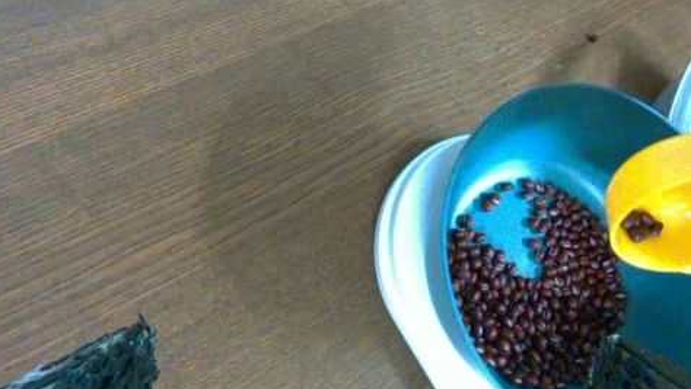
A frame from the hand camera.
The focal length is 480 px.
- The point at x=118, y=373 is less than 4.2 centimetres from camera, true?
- No
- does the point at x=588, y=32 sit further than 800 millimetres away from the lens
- No
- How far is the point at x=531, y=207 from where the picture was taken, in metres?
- 0.274 metres or so.
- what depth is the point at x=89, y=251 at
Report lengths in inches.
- 10.3 inches.
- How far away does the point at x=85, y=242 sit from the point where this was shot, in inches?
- 10.3 inches, roughly.
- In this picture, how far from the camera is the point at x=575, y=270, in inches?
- 10.5 inches.
